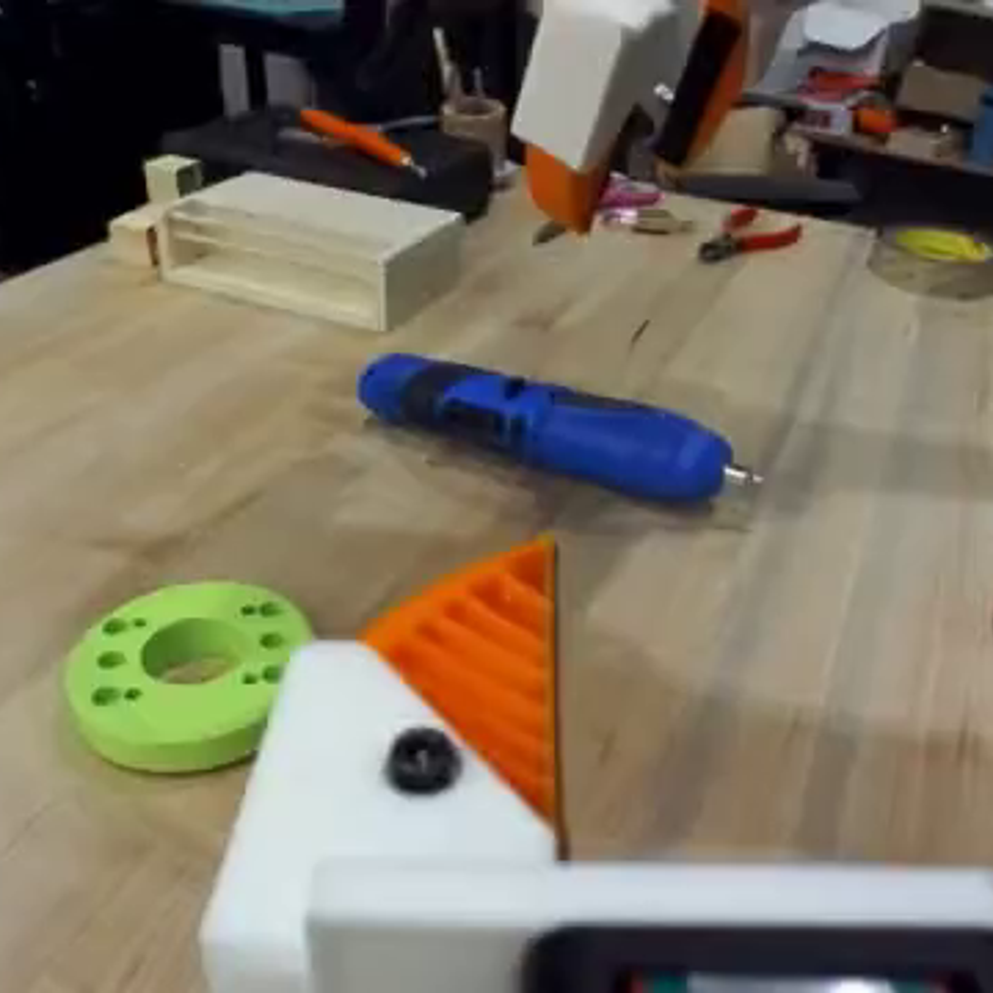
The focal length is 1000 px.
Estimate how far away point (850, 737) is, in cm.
38.8
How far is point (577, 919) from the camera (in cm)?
9.7
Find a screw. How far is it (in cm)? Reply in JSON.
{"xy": [423, 768], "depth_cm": 12.9}
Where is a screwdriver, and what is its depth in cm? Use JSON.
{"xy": [619, 442], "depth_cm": 49.6}
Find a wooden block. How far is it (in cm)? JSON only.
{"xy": [329, 252], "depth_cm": 66.9}
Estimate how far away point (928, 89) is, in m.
2.268
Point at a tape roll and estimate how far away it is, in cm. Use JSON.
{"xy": [944, 263], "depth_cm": 78.1}
